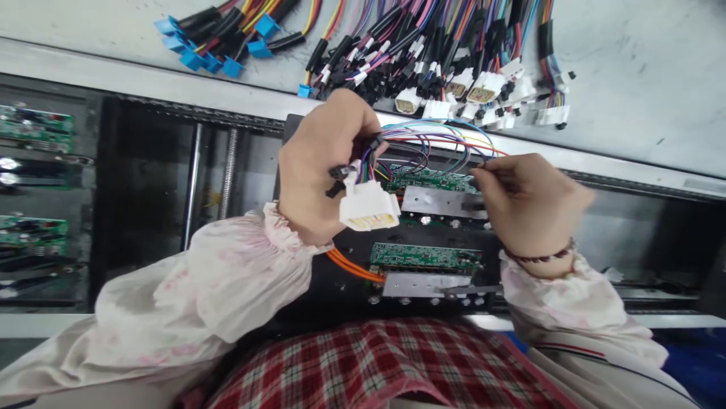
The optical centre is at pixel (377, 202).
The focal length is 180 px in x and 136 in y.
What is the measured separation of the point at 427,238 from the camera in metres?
0.24

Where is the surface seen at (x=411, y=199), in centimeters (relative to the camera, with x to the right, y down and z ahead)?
(3.8, -0.5, 19.8)

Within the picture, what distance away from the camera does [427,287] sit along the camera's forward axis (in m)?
0.22

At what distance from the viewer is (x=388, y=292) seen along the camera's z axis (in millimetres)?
209

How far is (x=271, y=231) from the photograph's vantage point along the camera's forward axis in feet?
0.40

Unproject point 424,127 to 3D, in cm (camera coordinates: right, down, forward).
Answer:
(4.3, -8.9, 15.9)

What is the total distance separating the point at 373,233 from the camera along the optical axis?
233 mm

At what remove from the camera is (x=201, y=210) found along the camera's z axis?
294 millimetres

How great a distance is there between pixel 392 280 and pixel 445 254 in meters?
0.09

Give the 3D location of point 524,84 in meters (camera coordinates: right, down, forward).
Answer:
(0.161, -0.171, 0.194)

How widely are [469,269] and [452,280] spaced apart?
55mm

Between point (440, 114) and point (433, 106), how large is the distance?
0.048ft

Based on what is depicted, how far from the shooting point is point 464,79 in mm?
199

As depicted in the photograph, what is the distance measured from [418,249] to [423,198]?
10.0 centimetres

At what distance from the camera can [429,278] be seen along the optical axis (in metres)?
0.22

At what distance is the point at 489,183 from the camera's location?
173 millimetres
